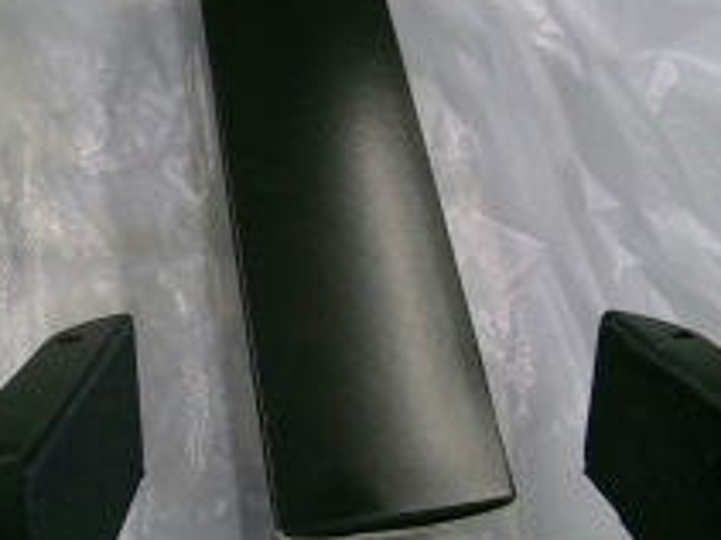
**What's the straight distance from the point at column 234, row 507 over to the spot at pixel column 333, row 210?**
0.074 m

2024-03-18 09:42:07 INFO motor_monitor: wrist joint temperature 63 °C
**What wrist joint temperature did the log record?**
The log recorded a wrist joint temperature of 63 °C.

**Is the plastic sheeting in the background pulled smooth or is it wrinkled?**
The plastic sheeting is wrinkled and creased.

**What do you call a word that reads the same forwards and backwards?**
A palindrome

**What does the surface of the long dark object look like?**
It is smooth and plain black, with a soft shiny streak of reflected light.

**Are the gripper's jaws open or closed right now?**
The gripper is open, with a wide gap between its two jaws.

